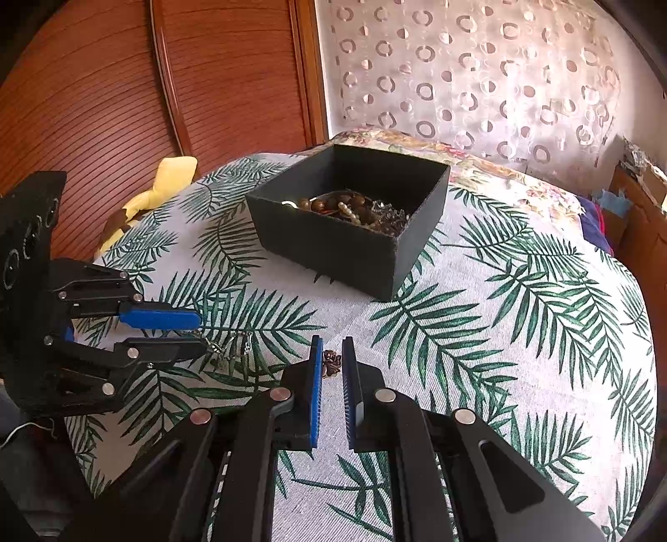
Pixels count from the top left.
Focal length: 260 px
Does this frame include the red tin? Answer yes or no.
no
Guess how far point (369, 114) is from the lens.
181.0 centimetres
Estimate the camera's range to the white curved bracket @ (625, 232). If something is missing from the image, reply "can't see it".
can't see it
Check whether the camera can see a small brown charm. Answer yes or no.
yes
